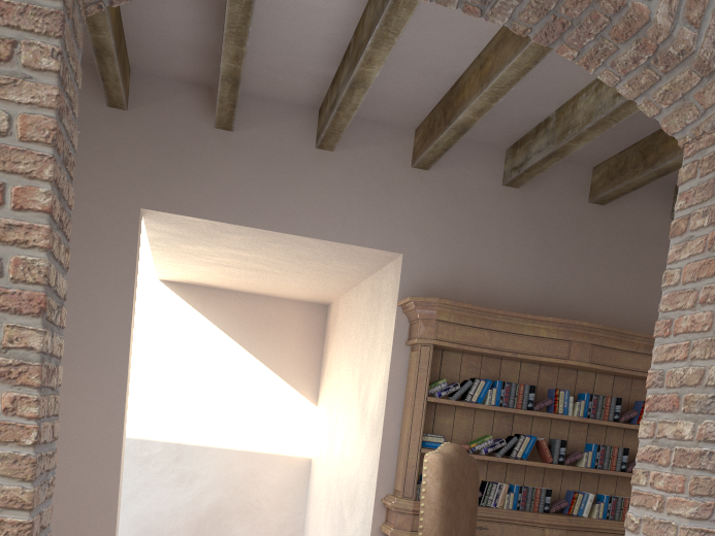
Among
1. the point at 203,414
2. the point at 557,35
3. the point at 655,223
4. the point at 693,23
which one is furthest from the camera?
the point at 203,414

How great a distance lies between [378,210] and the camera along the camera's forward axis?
555 cm

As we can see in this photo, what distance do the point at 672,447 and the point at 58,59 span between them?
1917 mm

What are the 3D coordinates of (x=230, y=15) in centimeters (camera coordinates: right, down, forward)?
(-46, -89, 399)

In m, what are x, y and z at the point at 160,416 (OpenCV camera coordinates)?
(-1.67, 1.22, 8.03)

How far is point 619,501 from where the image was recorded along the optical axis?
537 centimetres

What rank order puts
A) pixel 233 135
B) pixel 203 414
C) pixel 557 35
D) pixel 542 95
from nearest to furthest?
pixel 557 35 < pixel 542 95 < pixel 233 135 < pixel 203 414

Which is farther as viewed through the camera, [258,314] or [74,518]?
[258,314]

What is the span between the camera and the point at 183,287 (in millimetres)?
8208

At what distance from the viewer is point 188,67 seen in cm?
523

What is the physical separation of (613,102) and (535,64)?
1.69 ft

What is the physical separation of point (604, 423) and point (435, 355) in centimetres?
106

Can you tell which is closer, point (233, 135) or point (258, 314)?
point (233, 135)

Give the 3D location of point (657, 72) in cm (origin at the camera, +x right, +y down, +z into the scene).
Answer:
(86, -54, 292)

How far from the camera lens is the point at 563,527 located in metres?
5.15

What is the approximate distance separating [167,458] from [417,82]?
170 inches

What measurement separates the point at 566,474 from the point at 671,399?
2810mm

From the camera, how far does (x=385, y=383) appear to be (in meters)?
5.50

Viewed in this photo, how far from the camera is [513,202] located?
5700 millimetres

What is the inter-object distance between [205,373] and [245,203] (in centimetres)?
304

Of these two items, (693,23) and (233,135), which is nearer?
(693,23)

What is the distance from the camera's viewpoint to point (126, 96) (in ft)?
17.2

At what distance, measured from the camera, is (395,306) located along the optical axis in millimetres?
5531
